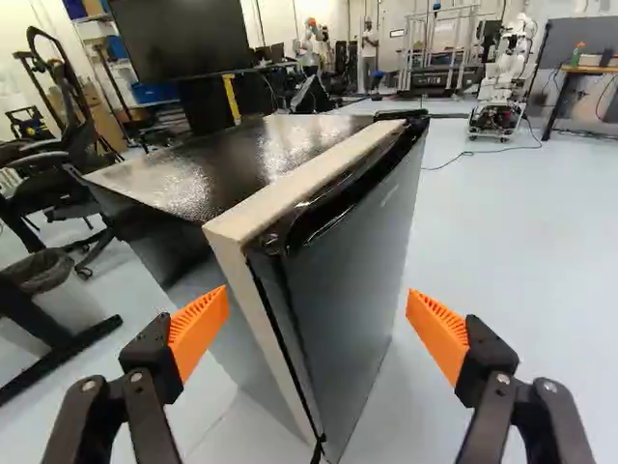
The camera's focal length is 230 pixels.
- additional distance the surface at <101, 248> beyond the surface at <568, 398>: 1.38 m.
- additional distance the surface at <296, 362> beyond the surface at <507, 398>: 0.19 m.
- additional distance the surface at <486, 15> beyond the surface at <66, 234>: 3.18 m.
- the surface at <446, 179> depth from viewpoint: 1.99 m.
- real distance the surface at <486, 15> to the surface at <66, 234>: 8.38 m.
